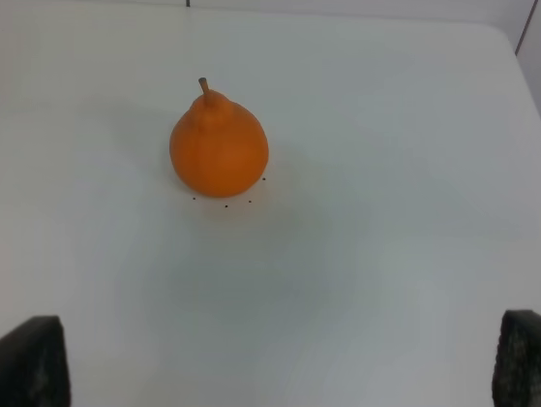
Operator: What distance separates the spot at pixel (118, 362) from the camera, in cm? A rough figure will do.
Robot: 40 cm
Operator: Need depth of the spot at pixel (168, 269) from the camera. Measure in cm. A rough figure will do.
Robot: 46 cm
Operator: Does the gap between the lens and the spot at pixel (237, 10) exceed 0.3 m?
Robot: yes
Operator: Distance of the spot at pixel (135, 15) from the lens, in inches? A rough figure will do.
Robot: 28 in
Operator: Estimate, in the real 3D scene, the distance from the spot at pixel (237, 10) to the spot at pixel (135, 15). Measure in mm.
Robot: 125 mm
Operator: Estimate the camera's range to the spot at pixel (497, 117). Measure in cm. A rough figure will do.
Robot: 61 cm
